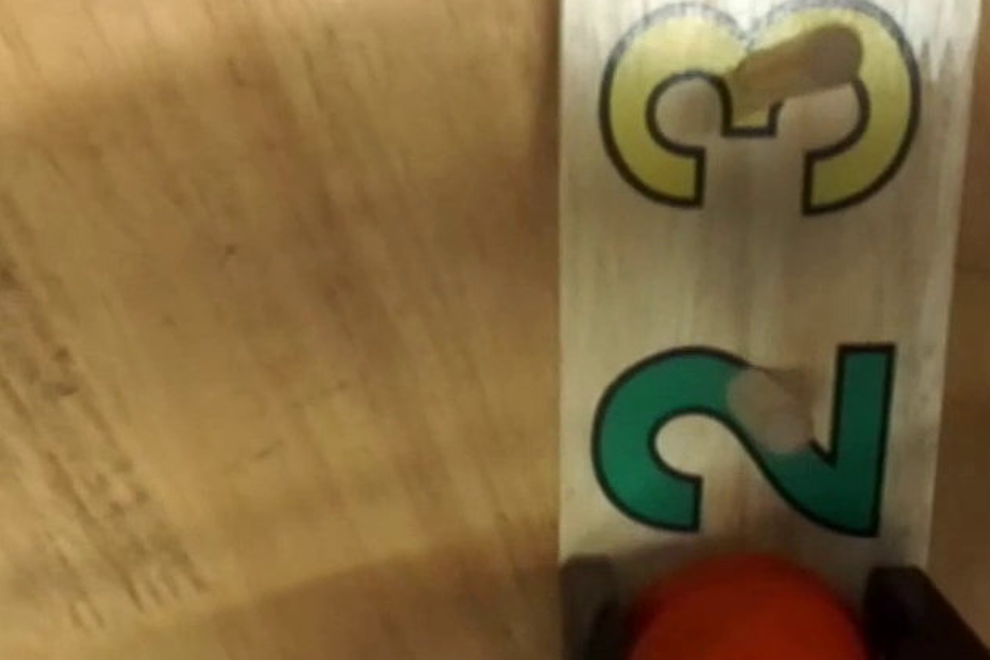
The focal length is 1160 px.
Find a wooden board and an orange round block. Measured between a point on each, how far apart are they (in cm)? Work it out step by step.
Wooden board: pixel (759, 222), depth ≈ 16.1 cm
Orange round block: pixel (738, 619), depth ≈ 16.0 cm
Gap across the image ≈ 5.5 cm
Depth gap = 16.1 - 16.0 = 0.1 cm
Distance = √(gap across the image² + depth gap²) = √(5.5² + 0.1²) = 5.5 cm
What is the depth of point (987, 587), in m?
0.183
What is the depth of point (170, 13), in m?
0.156
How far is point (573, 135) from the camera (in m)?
0.158
